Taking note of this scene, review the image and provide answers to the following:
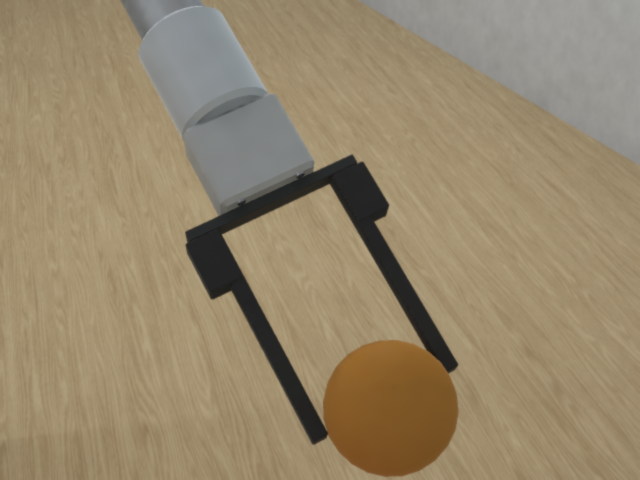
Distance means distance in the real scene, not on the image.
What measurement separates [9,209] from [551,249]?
148.7 cm

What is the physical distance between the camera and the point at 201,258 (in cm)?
50.3

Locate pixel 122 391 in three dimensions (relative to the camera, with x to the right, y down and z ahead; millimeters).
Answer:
(-417, 320, 2107)

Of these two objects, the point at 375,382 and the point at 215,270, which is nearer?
the point at 375,382

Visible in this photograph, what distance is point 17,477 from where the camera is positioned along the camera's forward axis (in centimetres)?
187.9

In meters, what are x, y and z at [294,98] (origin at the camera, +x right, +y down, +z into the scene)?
(-0.090, -0.499, 3.515)

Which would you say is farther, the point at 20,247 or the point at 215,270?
the point at 20,247

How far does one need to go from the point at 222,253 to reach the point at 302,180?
0.06 m

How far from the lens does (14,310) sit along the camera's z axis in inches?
92.21

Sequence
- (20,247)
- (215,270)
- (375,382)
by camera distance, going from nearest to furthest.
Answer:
(375,382), (215,270), (20,247)

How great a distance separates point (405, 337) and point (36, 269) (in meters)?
0.94

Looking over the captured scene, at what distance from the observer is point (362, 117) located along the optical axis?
3.40 m

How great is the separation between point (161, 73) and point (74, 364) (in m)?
1.75

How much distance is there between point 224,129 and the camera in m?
0.52

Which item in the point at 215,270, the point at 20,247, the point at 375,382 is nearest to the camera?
the point at 375,382

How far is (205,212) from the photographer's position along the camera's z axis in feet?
9.13

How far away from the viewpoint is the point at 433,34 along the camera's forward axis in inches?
159.40

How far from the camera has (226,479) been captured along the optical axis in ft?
6.23

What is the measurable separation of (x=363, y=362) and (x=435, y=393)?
0.118 feet

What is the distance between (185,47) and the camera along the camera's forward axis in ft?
1.72

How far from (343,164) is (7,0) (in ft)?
13.61

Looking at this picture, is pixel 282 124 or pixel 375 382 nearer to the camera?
pixel 375 382

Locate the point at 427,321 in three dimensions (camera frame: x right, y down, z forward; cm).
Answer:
(5.4, 4.1, 49.8)
